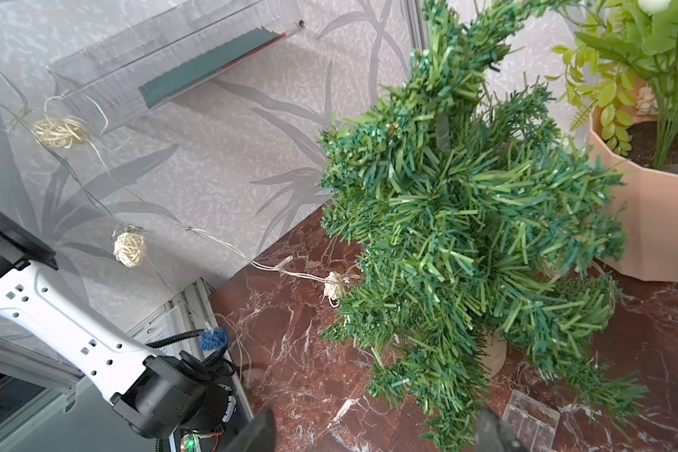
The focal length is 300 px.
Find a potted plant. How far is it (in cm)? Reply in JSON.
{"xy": [471, 199], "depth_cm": 18.9}
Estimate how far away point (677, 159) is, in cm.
36.3
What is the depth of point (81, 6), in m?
0.420
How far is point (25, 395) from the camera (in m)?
0.629
